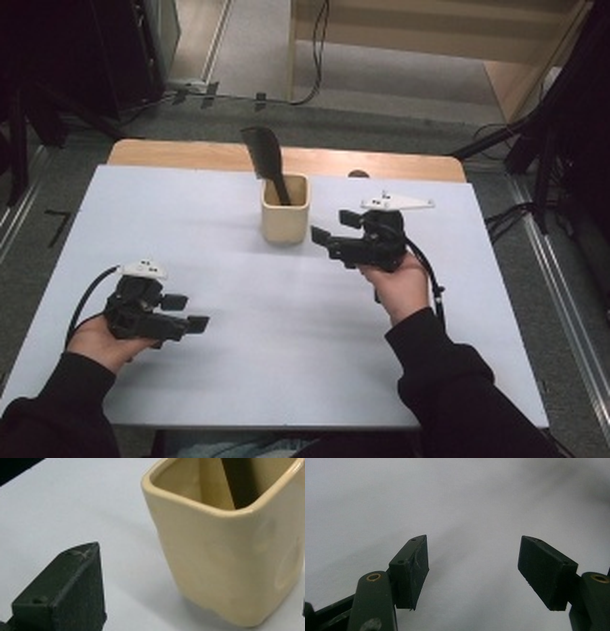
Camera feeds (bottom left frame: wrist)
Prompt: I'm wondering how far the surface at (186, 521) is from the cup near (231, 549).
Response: 0.030 meters or so.

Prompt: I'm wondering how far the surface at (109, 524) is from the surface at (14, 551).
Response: 0.110 meters or so.

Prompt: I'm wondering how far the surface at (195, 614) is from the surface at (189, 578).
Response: 0.042 meters or so.

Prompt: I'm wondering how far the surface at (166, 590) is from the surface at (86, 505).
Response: 0.177 meters or so.

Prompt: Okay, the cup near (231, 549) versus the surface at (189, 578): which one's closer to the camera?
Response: Pretty sure it's the cup near (231, 549).

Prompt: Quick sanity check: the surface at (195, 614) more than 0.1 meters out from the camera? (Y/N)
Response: Y.

